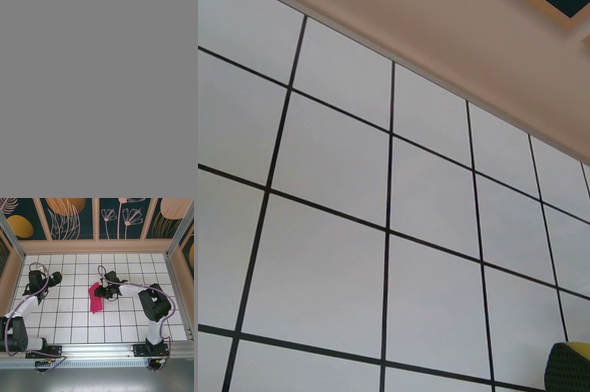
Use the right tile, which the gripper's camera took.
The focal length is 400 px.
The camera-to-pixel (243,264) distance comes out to 238 mm.
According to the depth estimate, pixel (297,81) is 334 mm from the camera.
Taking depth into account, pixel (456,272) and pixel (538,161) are 225 mm apart.
